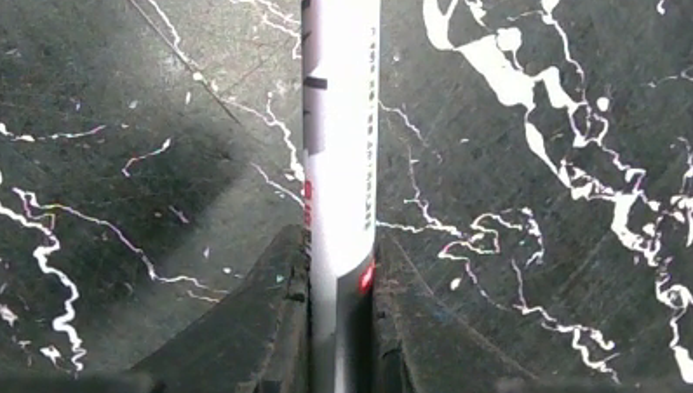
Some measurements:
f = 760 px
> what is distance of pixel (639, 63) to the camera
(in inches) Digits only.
9.2
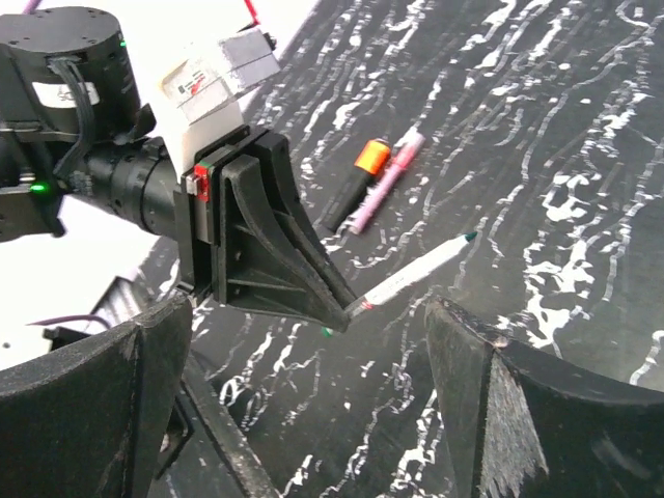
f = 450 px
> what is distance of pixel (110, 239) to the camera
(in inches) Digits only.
29.2
